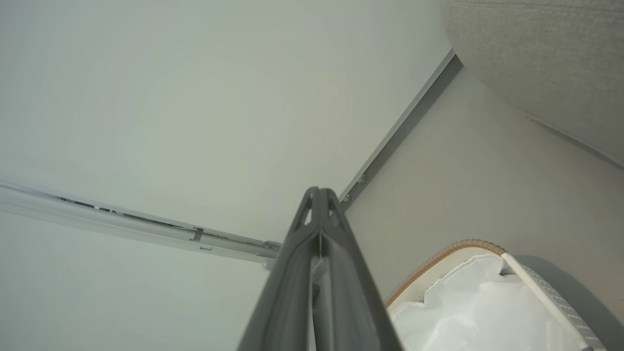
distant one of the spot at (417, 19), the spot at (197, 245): spot at (197, 245)
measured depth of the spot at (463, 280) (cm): 36.4
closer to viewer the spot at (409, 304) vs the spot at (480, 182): spot at (409, 304)
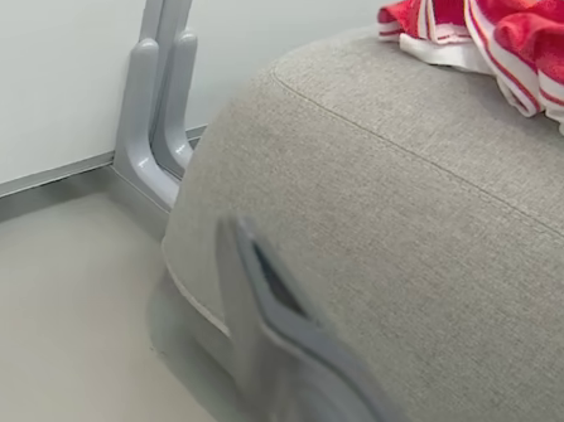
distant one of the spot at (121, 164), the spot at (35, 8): spot at (121, 164)
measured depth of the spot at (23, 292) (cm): 61.3
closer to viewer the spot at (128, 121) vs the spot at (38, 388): spot at (38, 388)
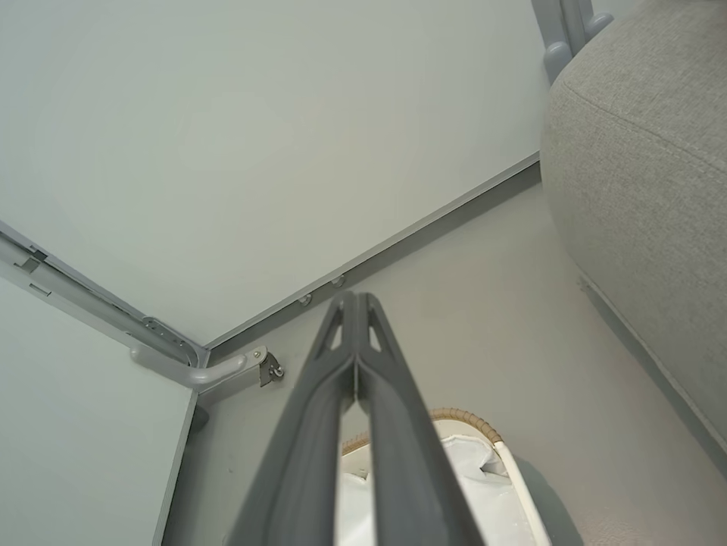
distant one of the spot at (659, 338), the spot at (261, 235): spot at (261, 235)
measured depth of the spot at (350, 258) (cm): 74.8
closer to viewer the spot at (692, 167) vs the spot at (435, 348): spot at (692, 167)
